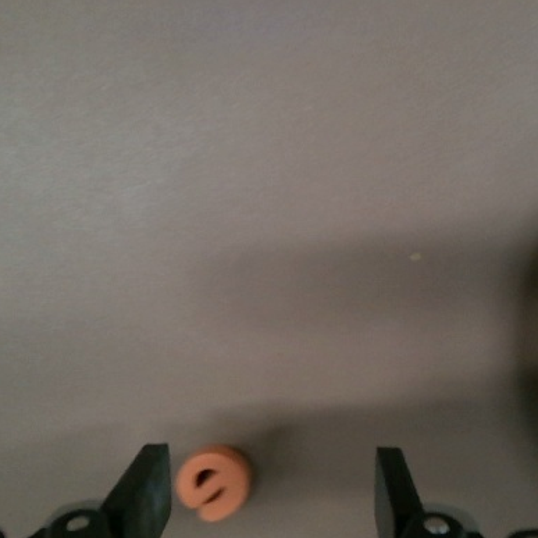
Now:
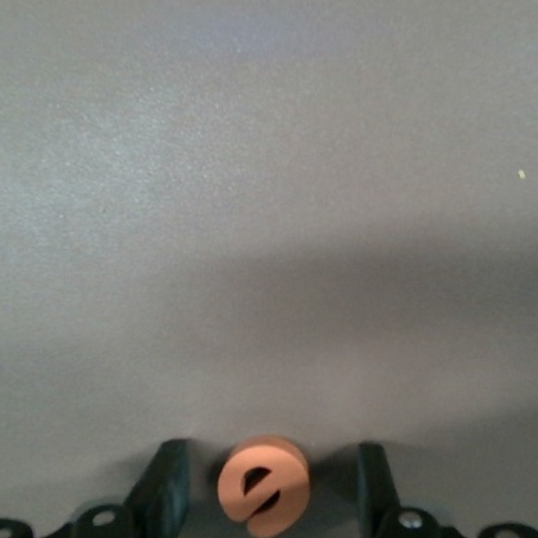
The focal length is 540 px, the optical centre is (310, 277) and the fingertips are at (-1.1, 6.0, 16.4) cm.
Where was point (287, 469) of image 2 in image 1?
[232, 471]
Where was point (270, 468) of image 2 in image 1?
[219, 470]
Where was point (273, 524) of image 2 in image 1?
[218, 510]
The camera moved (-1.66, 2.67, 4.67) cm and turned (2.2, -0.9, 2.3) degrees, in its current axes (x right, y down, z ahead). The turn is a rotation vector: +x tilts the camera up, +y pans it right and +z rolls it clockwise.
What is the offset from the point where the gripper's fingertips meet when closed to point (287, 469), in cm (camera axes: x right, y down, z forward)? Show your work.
Match in image 1: (232, 471)
Lens distortion: small
Without the rotation = (232, 471) rotated by (-2.2, 0.9, -2.3) degrees = (248, 497)
Disparity in x = 248 - 287 = -39 px
Pixels from centre = 248 - 310 = -62 px
Depth = (focal length · move right - pixels from centre · move ahead) / disparity = (540 · (-1.66) - (-62) · 4.67) / (-39) = (-896.4 - (-289.54)) / (-39) = -606.86 / (-39) = 15.6 cm
Right of the camera = (x - centre x) · depth / focal length = (287 - 310) · 15.6 / 540 = -0.7 cm
Down from the camera = (y - centre y) · depth / focal length = (469 - 277) · 15.6 / 540 = 5.5 cm
Offset = (right, down, depth) - fingertips = (-0.7, 5.5, 15.6) - (-1.1, 6.0, 16.4) = (0.4, -0.5, -0.8) cm
Between the fingers? yes
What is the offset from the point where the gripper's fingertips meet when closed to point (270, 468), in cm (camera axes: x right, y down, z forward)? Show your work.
Match in image 1: (219, 470)
Lens distortion: small
Without the rotation = (219, 470) rotated by (-2.2, 0.9, -2.3) degrees = (235, 497)
Disparity in x = 235 - 270 = -35 px
Pixels from centre = 235 - 310 = -75 px
Depth = (focal length · move right - pixels from centre · move ahead) / disparity = (540 · (-1.66) - (-75) · 4.67) / (-35) = (-896.4 - (-350.25)) / (-35) = -546.15 / (-35) = 15.6 cm
Right of the camera = (x - centre x) · depth / focal length = (270 - 310) · 15.6 / 540 = -1.2 cm
Down from the camera = (y - centre y) · depth / focal length = (468 - 277) · 15.6 / 540 = 5.5 cm
Offset = (right, down, depth) - fingertips = (-1.2, 5.5, 15.6) - (-1.1, 6.0, 16.4) = (-0.1, -0.5, -0.8) cm
Between the fingers? yes
